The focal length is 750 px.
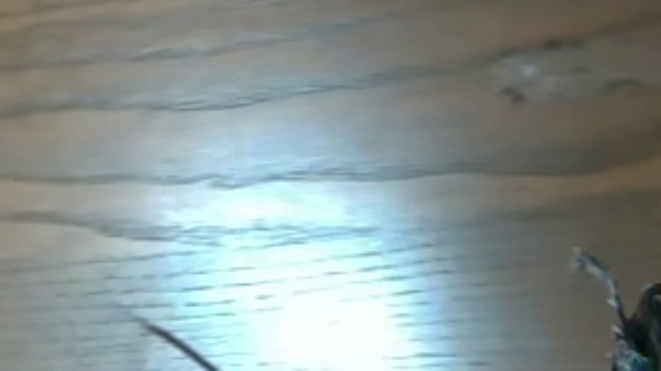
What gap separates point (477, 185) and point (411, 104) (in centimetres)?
3.1

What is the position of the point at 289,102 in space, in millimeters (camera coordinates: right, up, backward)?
(-13, 24, -218)

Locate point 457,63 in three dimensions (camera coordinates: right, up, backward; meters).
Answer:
(0.034, 0.034, -0.210)

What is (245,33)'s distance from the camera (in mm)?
210

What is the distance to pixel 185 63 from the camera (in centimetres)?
21.4

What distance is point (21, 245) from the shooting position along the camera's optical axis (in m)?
0.245

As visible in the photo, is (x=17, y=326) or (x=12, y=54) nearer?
(x=12, y=54)

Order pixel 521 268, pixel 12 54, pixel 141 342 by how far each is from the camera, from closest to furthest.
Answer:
pixel 12 54
pixel 521 268
pixel 141 342

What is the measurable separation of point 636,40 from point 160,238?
150 mm

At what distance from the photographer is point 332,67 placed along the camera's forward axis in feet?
0.697

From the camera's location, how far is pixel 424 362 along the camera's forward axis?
0.253 meters

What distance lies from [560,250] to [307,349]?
85 millimetres

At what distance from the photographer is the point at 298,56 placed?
211mm

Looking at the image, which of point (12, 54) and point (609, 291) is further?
point (609, 291)

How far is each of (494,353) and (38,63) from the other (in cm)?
16.8

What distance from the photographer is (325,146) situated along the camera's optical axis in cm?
22.3

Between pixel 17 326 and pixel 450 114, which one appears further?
pixel 17 326

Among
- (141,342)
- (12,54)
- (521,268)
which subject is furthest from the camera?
(141,342)

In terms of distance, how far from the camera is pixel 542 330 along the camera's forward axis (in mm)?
245

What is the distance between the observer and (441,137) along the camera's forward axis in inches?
8.64

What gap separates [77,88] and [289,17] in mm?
69

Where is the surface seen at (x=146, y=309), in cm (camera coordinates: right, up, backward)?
(-6.3, -4.2, -25.2)
